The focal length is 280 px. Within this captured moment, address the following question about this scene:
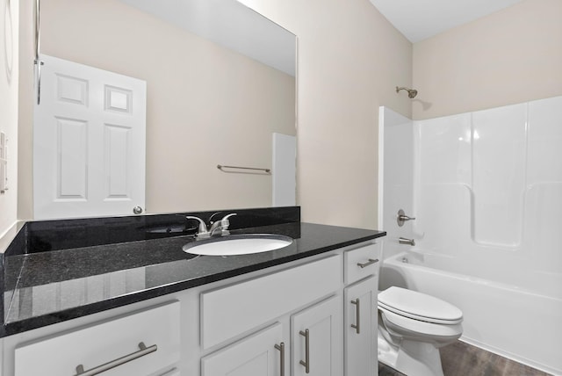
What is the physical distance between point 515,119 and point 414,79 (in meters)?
1.02

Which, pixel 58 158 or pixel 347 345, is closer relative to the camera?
pixel 58 158

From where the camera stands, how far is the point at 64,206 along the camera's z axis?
3.03ft

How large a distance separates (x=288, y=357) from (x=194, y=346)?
361 millimetres

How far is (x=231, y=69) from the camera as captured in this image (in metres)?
1.41

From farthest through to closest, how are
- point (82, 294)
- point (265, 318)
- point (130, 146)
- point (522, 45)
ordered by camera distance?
1. point (522, 45)
2. point (130, 146)
3. point (265, 318)
4. point (82, 294)

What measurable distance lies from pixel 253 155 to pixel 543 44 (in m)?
2.48

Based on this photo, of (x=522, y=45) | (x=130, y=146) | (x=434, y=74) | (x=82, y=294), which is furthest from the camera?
(x=434, y=74)

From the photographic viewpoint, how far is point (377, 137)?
2316mm

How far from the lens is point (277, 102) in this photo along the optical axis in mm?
1604

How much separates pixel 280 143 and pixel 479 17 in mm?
2308

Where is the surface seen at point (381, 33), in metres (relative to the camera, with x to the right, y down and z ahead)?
(0.86, -1.31, 2.42)

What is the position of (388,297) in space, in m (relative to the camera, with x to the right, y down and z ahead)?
(0.65, 0.66, 1.72)

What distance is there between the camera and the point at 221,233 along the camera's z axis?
4.06 ft

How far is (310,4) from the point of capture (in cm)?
177

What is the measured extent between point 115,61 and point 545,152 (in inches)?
111

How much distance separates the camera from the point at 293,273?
2.99 ft

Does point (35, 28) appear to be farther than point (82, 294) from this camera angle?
Yes

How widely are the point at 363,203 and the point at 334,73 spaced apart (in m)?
0.96

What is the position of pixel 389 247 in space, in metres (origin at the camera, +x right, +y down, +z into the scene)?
(0.90, 0.49, 2.37)

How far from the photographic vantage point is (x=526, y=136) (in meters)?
2.21

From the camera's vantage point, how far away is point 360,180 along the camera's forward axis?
2145 mm

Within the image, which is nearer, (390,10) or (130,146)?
(130,146)
